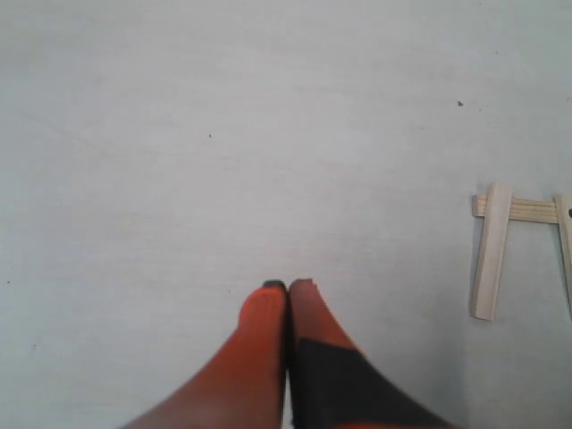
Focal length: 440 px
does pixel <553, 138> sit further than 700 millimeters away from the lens no
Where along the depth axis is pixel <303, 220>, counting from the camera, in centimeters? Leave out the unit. 32.3
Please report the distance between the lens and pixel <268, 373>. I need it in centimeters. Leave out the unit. 7.4
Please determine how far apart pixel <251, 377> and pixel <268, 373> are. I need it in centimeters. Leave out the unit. 0.3
